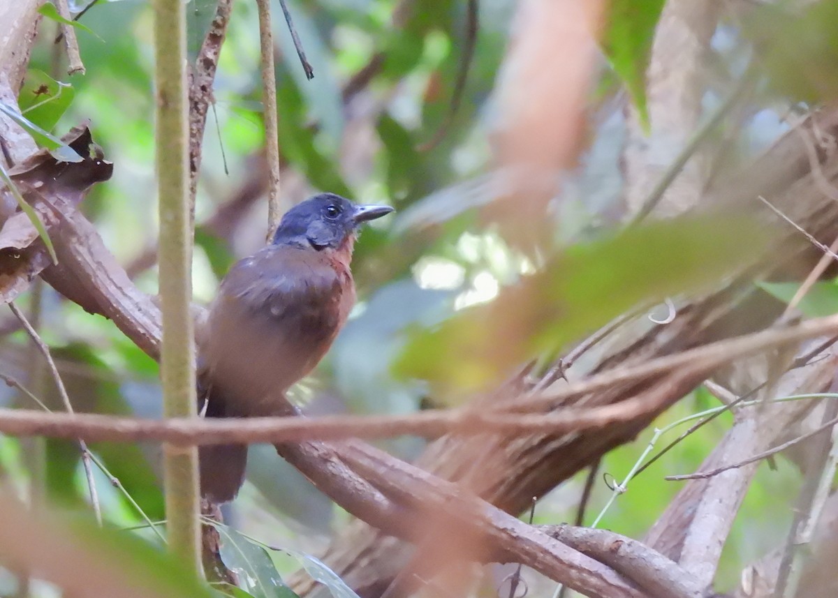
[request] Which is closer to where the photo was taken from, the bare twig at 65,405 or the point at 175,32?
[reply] The point at 175,32.
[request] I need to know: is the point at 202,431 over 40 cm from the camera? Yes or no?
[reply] No.
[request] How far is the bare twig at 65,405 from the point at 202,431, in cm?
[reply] 20.8 cm.
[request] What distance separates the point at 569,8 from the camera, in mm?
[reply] 268 mm.
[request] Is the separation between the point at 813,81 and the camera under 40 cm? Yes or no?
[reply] Yes.
